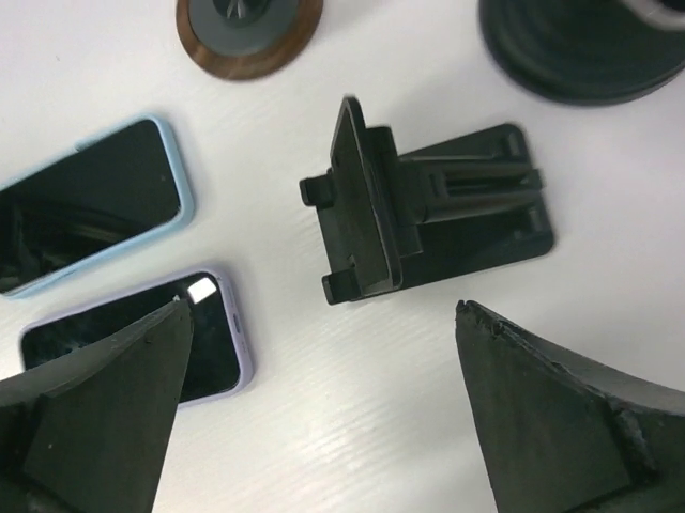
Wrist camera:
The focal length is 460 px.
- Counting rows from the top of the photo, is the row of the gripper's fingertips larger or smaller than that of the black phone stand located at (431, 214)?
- larger
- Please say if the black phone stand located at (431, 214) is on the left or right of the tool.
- right
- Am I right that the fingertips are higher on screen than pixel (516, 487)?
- yes
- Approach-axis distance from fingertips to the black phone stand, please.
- around 4.0 cm
